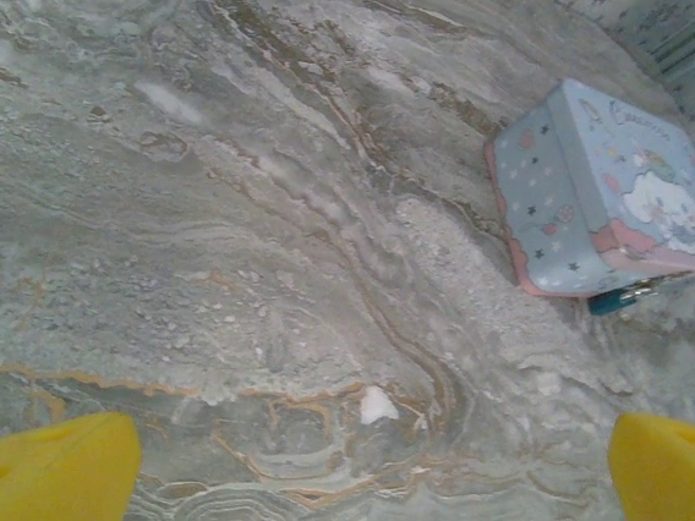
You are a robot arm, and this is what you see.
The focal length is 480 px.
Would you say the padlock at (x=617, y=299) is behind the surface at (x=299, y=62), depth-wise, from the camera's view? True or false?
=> true
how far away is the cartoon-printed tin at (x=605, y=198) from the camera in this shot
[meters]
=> about 0.27 meters
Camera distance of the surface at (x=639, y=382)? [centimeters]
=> about 35 centimeters
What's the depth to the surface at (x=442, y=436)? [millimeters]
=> about 246 millimeters
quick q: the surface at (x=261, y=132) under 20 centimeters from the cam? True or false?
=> false
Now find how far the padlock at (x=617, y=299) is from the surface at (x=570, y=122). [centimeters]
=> about 13 centimeters
